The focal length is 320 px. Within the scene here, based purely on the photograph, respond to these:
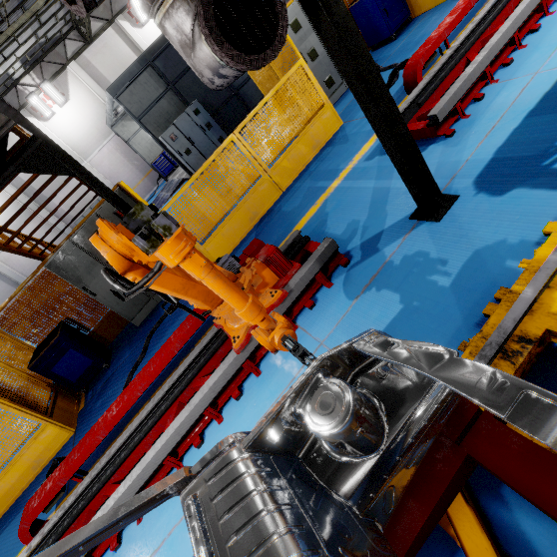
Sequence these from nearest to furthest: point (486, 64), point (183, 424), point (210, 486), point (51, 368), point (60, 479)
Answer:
point (210, 486) → point (183, 424) → point (60, 479) → point (486, 64) → point (51, 368)

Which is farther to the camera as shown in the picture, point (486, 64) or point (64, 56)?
point (64, 56)

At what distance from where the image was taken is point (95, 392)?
6.29m

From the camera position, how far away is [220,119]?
537 inches

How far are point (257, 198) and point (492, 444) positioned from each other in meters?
5.43

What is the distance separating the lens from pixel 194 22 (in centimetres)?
214

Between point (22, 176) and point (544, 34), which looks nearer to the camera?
point (544, 34)

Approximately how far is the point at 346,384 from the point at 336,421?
0.18 meters

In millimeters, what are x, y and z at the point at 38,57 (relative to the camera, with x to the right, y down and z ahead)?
(-13577, -12499, 17165)

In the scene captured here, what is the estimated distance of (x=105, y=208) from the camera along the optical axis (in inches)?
241

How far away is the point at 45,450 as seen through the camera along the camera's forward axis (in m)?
5.61

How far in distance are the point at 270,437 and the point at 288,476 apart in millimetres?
180

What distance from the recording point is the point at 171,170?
19410mm

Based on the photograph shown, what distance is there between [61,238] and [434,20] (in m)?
21.9

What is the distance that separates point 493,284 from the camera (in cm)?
256

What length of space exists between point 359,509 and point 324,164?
5560mm

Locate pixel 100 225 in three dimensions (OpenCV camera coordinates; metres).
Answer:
(-1.14, -0.34, 1.97)

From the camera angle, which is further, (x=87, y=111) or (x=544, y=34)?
(x=87, y=111)

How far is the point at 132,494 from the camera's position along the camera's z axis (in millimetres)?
3281

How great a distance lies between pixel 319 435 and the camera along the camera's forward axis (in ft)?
4.93

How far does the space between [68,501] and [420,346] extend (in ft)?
14.8

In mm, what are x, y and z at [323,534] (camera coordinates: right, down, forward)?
(170, 975, 1249)

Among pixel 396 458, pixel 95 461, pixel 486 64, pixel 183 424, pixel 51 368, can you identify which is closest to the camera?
pixel 396 458
